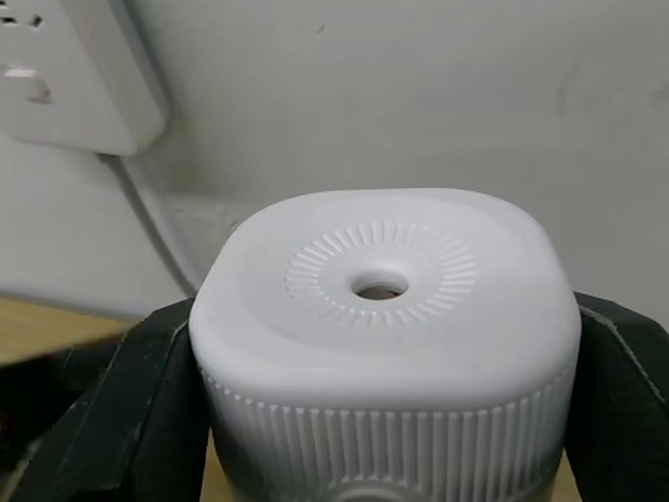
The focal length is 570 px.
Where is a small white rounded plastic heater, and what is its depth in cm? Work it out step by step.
Pixel: (385, 337)
Opposite edges: (207, 386), (571, 386)
Apparent size = 571 − 207 = 364 px
True size ≈ 4.8 cm
Depth = focal length × true size / apparent size = 570 × 4.8 / 364 = 7.5 cm
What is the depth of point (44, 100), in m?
0.24
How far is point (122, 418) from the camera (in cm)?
6.4
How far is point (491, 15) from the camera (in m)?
0.20
